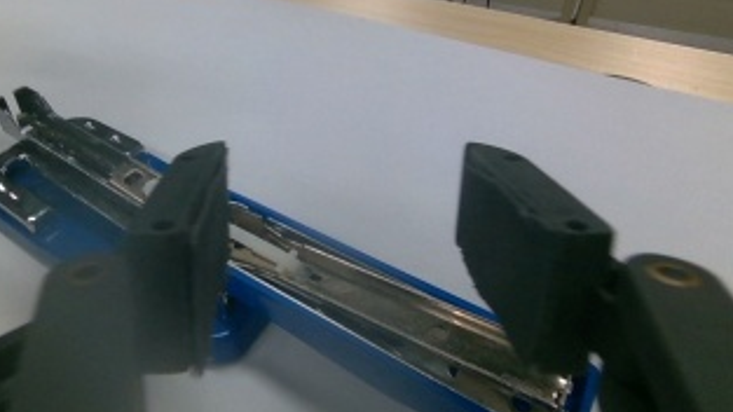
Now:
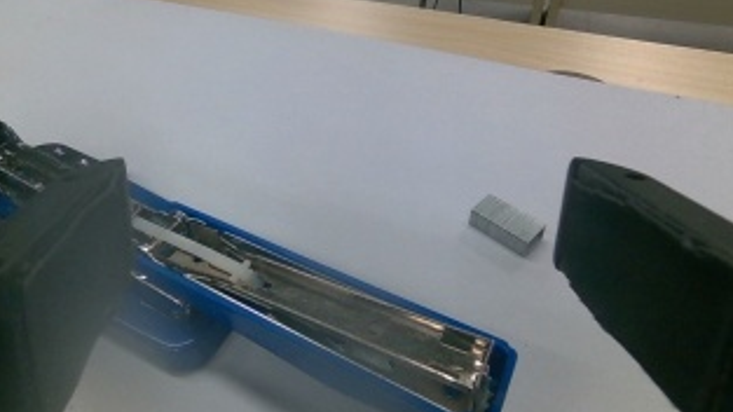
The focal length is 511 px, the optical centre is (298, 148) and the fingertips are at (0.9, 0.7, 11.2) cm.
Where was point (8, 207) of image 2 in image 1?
[35, 179]
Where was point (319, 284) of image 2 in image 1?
[373, 280]
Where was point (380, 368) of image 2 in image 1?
[440, 375]
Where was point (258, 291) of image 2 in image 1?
[306, 283]
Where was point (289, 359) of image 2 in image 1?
[335, 357]
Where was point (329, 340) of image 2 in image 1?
[383, 341]
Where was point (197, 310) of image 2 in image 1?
[235, 299]
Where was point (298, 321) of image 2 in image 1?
[350, 319]
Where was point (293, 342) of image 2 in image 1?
[346, 341]
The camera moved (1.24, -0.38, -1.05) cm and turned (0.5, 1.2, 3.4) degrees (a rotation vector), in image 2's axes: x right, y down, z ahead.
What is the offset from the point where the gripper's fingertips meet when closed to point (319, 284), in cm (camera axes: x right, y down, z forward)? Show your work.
Same point in image 1: (373, 280)
Lens distortion: small
Corrected for the turn = (373, 280) rotated by (-0.5, -1.2, -3.4) degrees = (370, 280)
Shift in x = 370 - 319 = 51 px
Pixels from centre = 370 - 298 = 72 px
Depth = (focal length * move right - pixels from centre * move ahead) / shift = (511 * 1.24 - 72 * (-1.05)) / 51 = (633.64 - (-75.6)) / 51 = 709.24 / 51 = 13.9 cm
Right of the camera = (x - centre x) * depth / focal length = (319 - 298) * 13.9 / 511 = 0.6 cm
Down from the camera = (y - centre y) * depth / focal length = (284 - 148) * 13.9 / 511 = 3.7 cm
Offset = (right, down, depth) - fingertips = (0.6, 3.7, 13.9) - (0.9, 0.7, 11.2) = (-0.3, 3.0, 2.7) cm
Is that point where the fingertips would close? no
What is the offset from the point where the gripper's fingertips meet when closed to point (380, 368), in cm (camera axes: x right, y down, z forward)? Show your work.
Same point in image 1: (440, 375)
Lens distortion: small
Corrected for the turn = (440, 375) rotated by (-0.5, -1.2, -3.4) degrees = (442, 371)
Shift in x = 442 - 380 = 62 px
Pixels from centre = 442 - 298 = 144 px
Depth = (focal length * move right - pixels from centre * move ahead) / shift = (511 * 1.24 - 144 * (-1.05)) / 62 = (633.64 - (-151.2)) / 62 = 784.84 / 62 = 12.7 cm
Right of the camera = (x - centre x) * depth / focal length = (380 - 298) * 12.7 / 511 = 2.0 cm
Down from the camera = (y - centre y) * depth / focal length = (368 - 148) * 12.7 / 511 = 5.5 cm
Offset = (right, down, depth) - fingertips = (2.0, 5.5, 12.7) - (0.9, 0.7, 11.2) = (1.1, 4.8, 1.5) cm
Is that point where the fingertips would close? no
